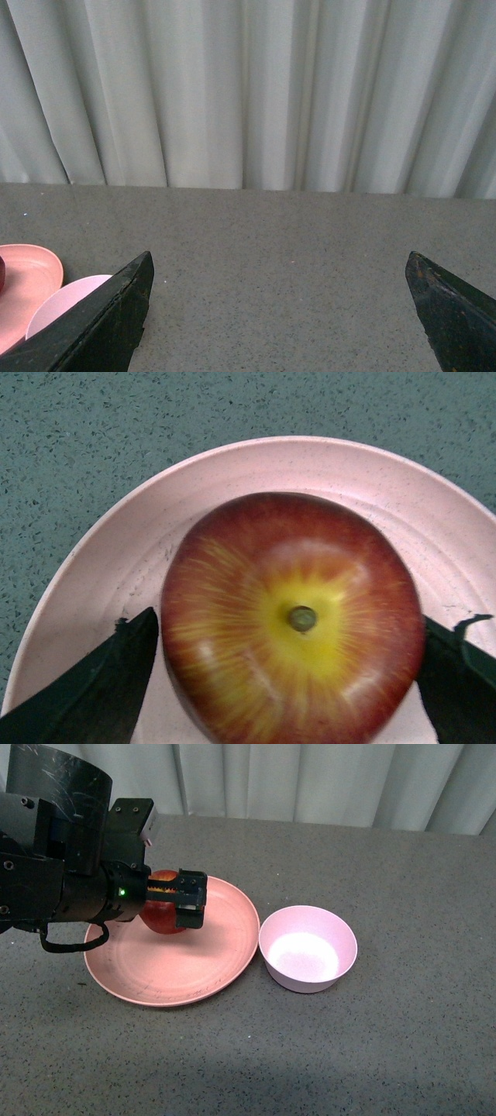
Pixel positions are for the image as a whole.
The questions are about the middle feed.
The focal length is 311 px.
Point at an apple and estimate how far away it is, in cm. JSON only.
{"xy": [294, 620], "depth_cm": 6.9}
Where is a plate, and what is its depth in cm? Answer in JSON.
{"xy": [310, 465], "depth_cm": 14.1}
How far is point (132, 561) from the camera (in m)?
0.128
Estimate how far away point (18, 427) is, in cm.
16.1
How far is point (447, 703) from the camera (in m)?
0.080
